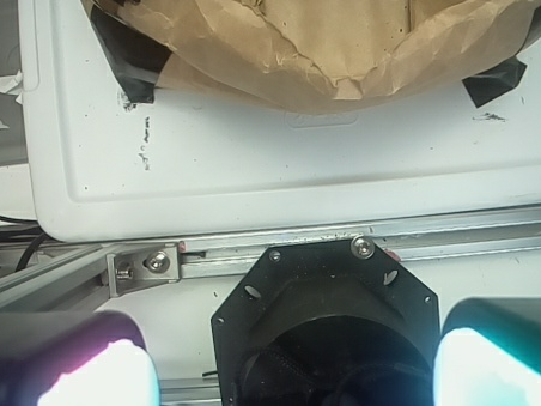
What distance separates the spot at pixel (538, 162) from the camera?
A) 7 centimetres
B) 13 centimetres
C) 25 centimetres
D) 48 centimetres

C)

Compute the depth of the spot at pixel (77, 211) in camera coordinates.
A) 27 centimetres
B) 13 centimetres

A)

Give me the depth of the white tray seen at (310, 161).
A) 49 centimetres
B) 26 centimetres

B)

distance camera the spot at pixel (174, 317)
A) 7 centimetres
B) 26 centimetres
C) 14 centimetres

B)

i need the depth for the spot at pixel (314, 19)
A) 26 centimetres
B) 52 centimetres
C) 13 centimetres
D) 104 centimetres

A)

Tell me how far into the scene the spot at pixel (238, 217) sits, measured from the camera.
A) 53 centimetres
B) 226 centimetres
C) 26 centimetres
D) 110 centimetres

C)

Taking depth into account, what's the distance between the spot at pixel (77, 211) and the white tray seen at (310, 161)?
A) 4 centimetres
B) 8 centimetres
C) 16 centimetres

C)

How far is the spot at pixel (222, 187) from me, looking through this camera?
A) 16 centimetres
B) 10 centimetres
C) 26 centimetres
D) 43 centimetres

C)

